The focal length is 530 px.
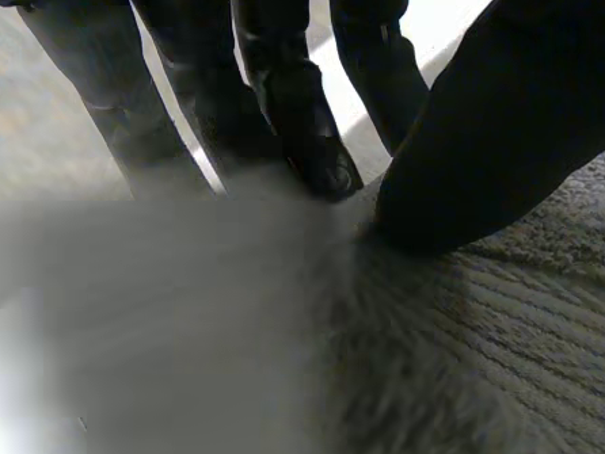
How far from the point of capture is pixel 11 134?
605mm

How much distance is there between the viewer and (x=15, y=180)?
24.20 inches

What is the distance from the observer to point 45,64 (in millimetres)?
602

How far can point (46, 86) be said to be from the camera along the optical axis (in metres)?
0.607
